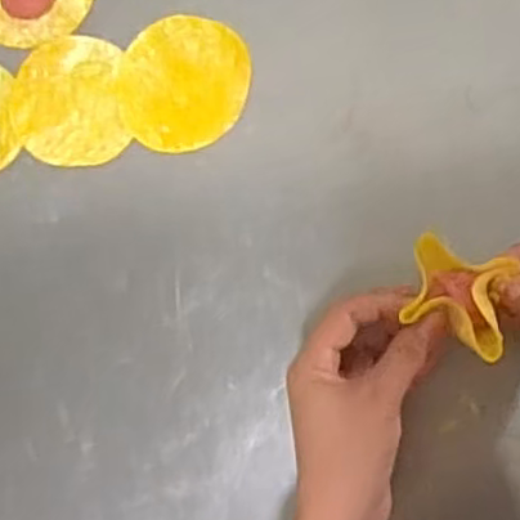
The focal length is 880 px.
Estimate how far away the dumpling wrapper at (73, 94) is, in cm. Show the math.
Edges: (73, 35), (73, 168)
Actual size ≈ 8.4 cm
Size in the image = 168 − 35 = 133 px
Depth = focal length × actual size / size in the image = 880 × 8.4 / 133 = 55.6 cm
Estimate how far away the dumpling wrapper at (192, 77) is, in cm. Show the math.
Edges: (184, 15), (184, 154)
Actual size ≈ 8.6 cm
Size in the image = 154 − 15 = 139 px
Depth = focal length × actual size / size in the image = 880 × 8.6 / 139 = 54.4 cm
